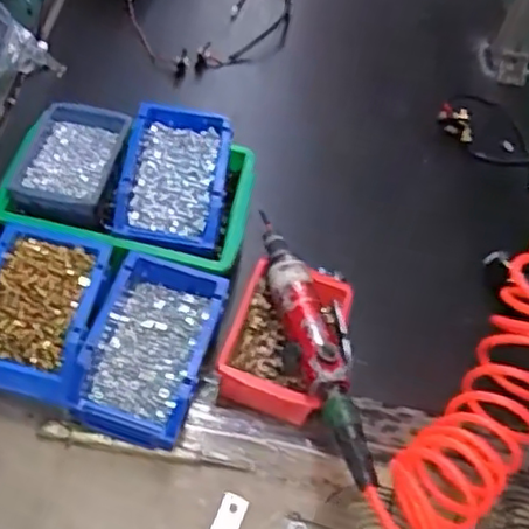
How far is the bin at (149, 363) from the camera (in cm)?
67.2
